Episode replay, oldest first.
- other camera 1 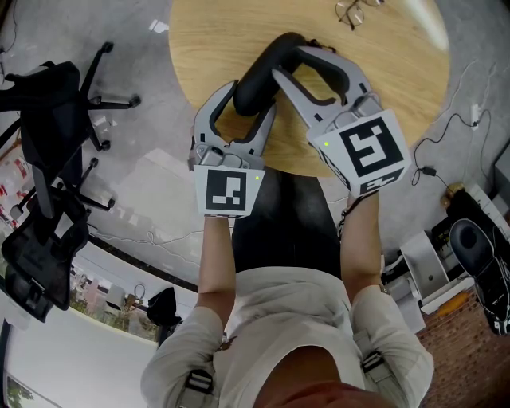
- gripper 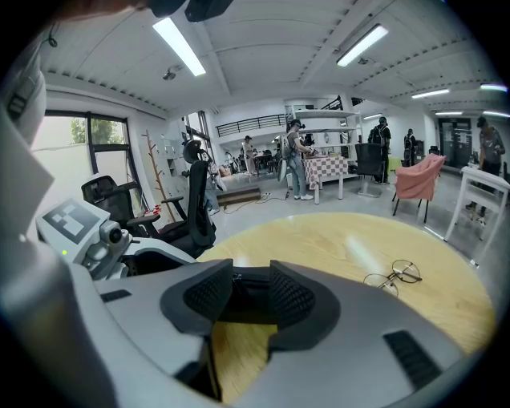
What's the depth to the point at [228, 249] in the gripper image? 0.27 m
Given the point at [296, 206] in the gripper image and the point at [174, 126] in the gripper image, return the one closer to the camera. the point at [296, 206] in the gripper image
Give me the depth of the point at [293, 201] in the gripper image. 2.37 m
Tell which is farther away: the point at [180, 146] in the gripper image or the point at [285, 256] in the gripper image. the point at [180, 146] in the gripper image
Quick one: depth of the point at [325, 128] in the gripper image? 2.39 m
